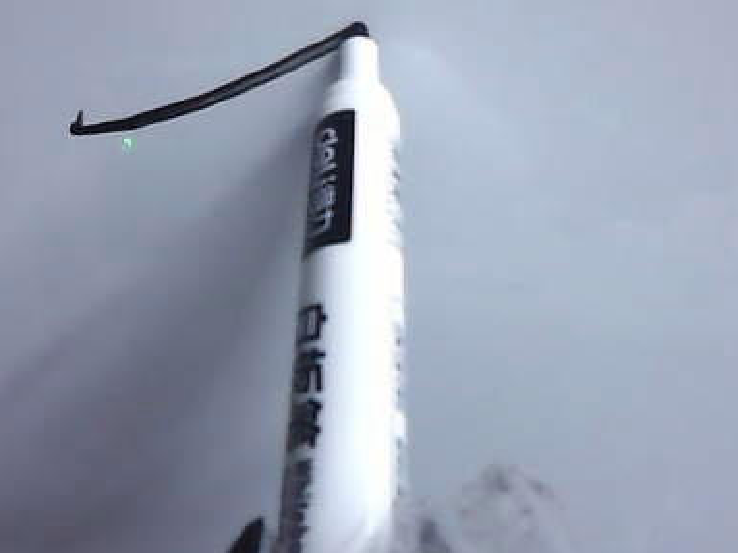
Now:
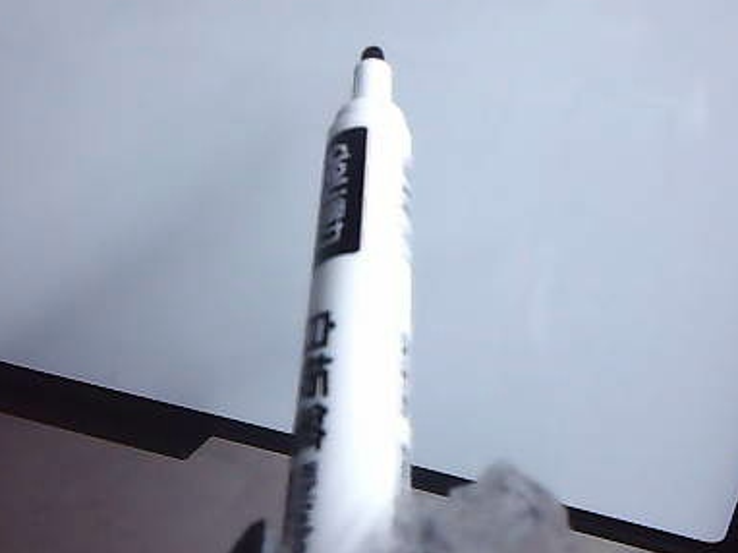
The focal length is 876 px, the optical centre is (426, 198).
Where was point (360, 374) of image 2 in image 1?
moved
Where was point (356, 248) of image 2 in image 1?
moved
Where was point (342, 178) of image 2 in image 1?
moved
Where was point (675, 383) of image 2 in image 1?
out of view
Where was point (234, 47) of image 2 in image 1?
out of view
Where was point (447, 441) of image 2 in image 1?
out of view
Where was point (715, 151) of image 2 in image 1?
out of view
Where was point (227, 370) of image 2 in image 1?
out of view
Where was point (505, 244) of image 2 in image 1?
out of view
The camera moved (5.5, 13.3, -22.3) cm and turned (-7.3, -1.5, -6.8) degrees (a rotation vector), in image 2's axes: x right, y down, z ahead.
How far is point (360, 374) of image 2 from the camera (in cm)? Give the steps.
In image 1: it moved, so can't triangulate
Depth by eye ≈ 10.5 cm
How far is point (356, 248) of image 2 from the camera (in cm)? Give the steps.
In image 1: it moved, so can't triangulate
Depth by eye ≈ 12.0 cm
